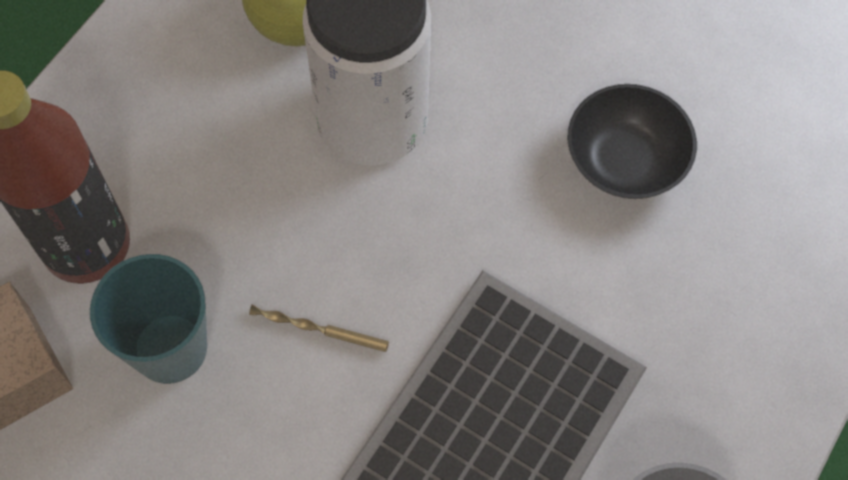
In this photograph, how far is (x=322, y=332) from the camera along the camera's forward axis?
2.724ft

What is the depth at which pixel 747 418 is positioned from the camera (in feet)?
2.679

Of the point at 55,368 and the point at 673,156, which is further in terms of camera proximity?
the point at 673,156

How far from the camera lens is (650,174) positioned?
34.87 inches

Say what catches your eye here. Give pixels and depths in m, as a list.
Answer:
- bowl (632, 141): 0.897 m

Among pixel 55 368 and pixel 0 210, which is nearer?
pixel 55 368

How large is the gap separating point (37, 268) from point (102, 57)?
17.6cm

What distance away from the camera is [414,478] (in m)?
0.780

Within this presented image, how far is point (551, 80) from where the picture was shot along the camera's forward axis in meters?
0.922

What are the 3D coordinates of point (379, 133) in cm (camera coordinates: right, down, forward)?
(-3.1, -7.4, 84.1)

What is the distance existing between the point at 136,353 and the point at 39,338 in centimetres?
6.8

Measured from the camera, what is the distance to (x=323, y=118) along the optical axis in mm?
853

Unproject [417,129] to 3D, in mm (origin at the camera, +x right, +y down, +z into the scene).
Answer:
(-5, -79, 869)

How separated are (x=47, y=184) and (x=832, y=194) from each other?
1.789 ft

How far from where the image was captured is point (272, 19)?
2.883ft

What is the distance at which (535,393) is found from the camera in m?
0.804

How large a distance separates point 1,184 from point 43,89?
214 millimetres
